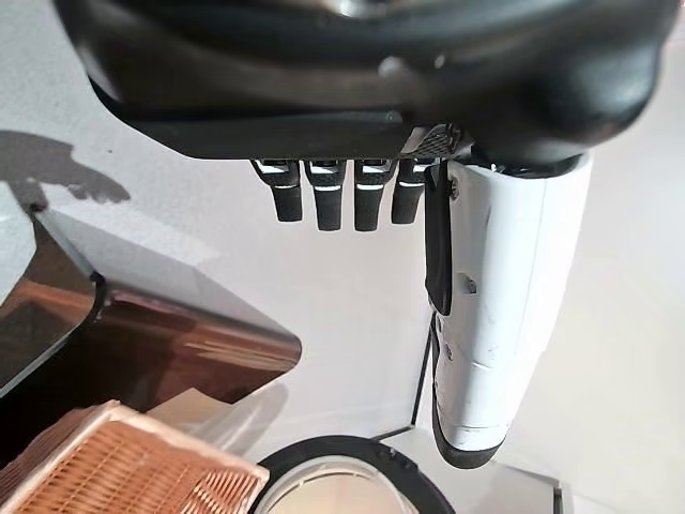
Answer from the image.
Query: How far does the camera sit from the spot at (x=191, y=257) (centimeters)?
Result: Roughly 68.1 centimeters from the viewpoint.
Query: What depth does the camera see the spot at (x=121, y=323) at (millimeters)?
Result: I'd say 274 millimeters.
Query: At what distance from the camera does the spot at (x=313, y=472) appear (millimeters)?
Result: Around 533 millimeters.
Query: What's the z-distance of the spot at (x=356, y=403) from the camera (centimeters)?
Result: That's 124.7 centimeters.
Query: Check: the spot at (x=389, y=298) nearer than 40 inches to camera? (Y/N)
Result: N
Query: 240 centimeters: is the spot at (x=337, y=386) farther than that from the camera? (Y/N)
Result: N
